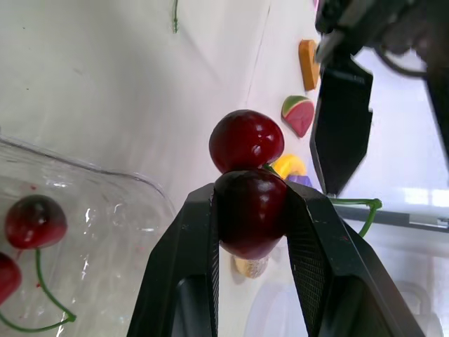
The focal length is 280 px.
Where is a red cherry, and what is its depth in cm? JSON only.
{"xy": [247, 140], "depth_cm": 9.8}
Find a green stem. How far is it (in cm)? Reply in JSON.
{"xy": [71, 316], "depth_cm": 17.9}
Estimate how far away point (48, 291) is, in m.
0.166
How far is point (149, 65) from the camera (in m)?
0.235
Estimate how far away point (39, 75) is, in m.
0.162
